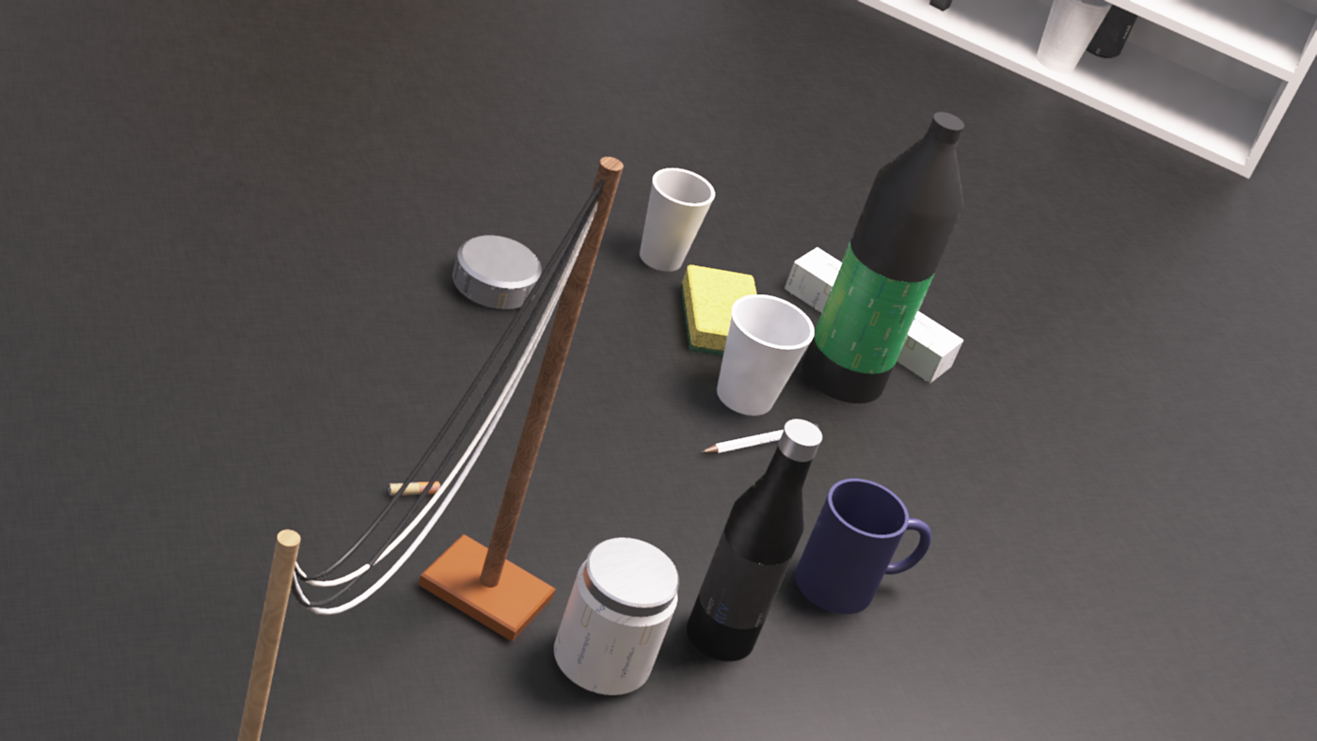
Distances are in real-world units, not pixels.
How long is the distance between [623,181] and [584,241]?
0.786 meters

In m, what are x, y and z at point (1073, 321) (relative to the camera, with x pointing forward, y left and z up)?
(2.133, -0.471, 0.056)

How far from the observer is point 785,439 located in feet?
4.760

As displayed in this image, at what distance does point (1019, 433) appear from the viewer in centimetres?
193.4

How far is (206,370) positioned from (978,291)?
0.892 meters

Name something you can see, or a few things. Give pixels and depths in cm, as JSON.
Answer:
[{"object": "mug", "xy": [852, 555], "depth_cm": 161.1}, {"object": "bottle", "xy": [754, 551], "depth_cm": 149.4}]

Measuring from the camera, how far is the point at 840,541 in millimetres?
1609

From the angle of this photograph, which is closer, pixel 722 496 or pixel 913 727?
pixel 913 727

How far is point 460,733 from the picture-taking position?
143.7cm

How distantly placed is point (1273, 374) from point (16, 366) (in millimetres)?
1367

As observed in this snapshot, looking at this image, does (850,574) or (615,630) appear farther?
(850,574)

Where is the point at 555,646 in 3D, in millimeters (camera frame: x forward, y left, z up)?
(1517, 83, -223)

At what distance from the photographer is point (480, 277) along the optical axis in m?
1.842

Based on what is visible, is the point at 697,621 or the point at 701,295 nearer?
the point at 697,621

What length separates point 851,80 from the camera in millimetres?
2450

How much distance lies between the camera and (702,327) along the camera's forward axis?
1881mm

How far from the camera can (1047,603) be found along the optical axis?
173.8 cm

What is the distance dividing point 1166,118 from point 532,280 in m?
1.120
